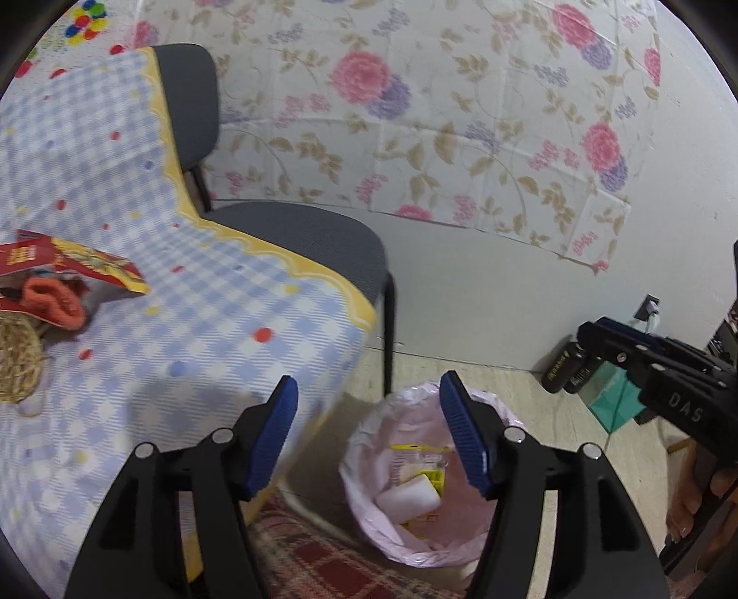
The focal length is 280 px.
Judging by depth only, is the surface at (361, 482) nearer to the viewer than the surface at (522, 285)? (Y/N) Y.
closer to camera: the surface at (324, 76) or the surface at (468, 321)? The surface at (324, 76).
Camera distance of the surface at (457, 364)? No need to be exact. 32 in.
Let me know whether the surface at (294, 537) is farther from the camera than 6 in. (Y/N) Y.
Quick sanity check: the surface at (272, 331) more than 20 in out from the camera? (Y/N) N.
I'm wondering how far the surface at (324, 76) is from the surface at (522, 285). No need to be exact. 25 in.
